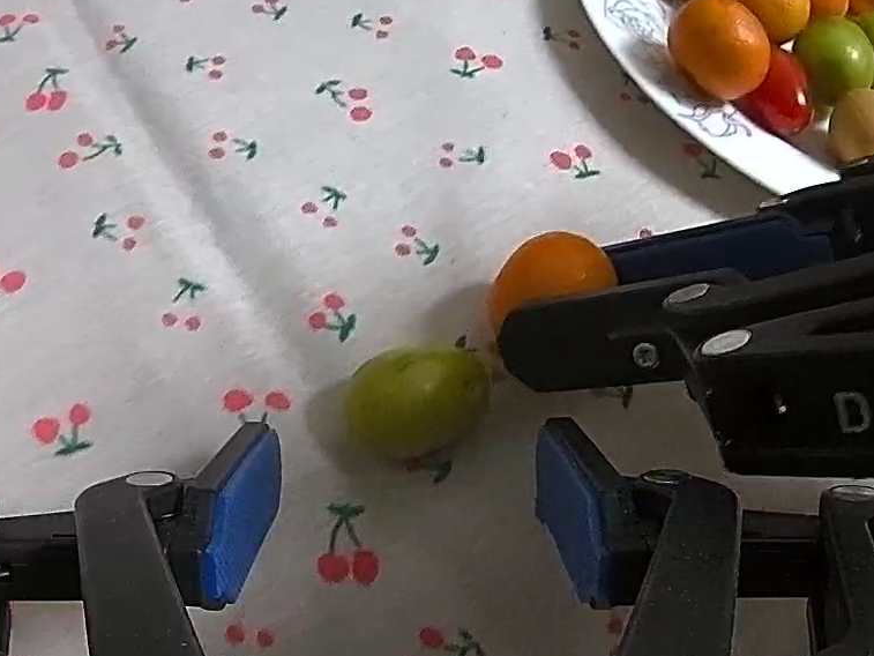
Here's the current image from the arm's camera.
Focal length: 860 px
To stop the orange fruit at pixel (715, 37) from being pushed sideways into the green fruit at pixel (413, 402), which side of the orange fruit at pixel (715, 37) should a stopper go on, right or left, as the camera sees it?
Left.

In the camera's view, should the gripper head left or right to get from the orange fruit at pixel (715, 37) to the green fruit at pixel (413, 402)?
Left.

